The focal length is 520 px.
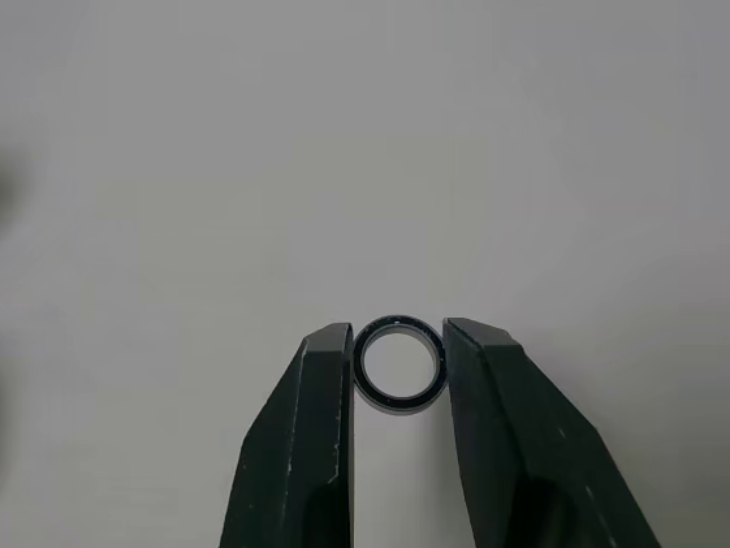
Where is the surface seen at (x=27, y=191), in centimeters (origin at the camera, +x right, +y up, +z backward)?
(-13.1, 3.2, -19.3)

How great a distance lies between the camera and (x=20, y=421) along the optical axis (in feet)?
0.458

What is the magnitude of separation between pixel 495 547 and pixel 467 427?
0.061ft

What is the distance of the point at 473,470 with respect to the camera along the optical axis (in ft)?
0.260

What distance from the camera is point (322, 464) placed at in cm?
6.1

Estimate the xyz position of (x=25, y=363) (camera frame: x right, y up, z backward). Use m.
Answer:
(-0.104, -0.028, -0.151)

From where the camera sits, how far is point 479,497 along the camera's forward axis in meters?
0.076

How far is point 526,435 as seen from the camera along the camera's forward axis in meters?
0.065

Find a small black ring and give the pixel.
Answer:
(398,323)

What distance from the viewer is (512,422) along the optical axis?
2.63 inches

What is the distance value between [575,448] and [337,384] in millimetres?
32

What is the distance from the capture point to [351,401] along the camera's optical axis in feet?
0.243

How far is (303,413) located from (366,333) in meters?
0.054

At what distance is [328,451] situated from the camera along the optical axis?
62mm
